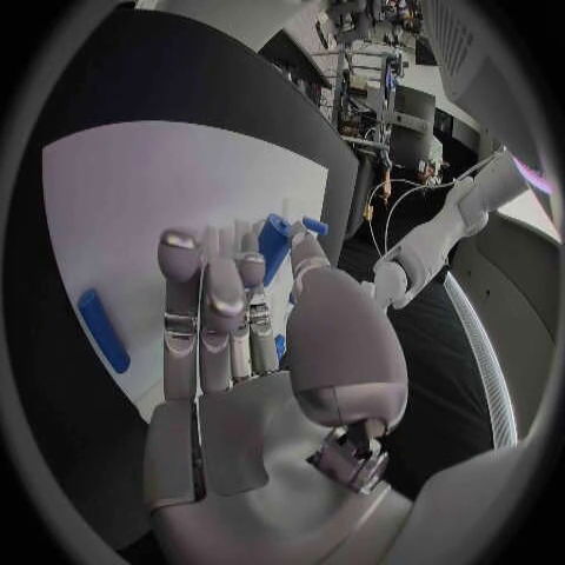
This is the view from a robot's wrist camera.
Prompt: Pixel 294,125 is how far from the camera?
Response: 165 mm

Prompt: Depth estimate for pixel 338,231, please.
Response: 522 mm

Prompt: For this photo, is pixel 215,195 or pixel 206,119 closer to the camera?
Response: Pixel 206,119

